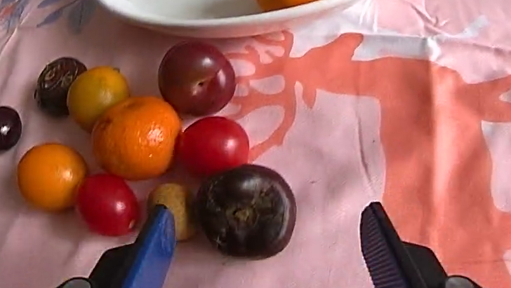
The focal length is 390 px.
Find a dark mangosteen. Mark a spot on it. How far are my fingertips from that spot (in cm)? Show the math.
Where the fingertips would meet: at (273, 220), depth ≈ 12.9 cm
Dark mangosteen: at (245, 219), depth ≈ 15.1 cm
Ahead = object depth − fingertip depth = 15.1 − 12.9 = 2.2 cm
Right of the fingertips ≈ -1.1 cm
Down from the fingertips ≈ 0.6 cm
Distance = √(ahead² + right² + down²) = √(2.2² + (-1.1)² + 0.6²) = 2.5 cm
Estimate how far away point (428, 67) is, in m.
0.204
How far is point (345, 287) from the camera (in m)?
0.149
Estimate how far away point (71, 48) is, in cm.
26.1
